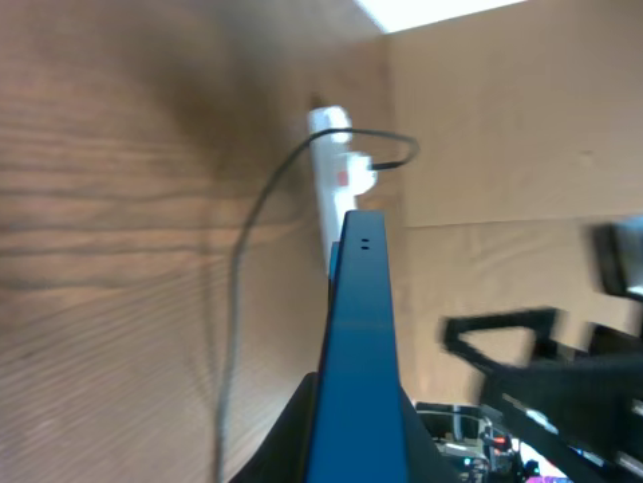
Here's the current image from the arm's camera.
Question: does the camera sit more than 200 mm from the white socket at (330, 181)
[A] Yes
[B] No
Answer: A

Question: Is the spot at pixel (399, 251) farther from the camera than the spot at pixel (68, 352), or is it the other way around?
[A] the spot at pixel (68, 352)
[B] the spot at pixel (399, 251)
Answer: B

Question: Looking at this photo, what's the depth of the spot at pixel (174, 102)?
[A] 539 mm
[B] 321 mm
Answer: B

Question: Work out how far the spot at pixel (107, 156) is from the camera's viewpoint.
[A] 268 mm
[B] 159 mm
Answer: A

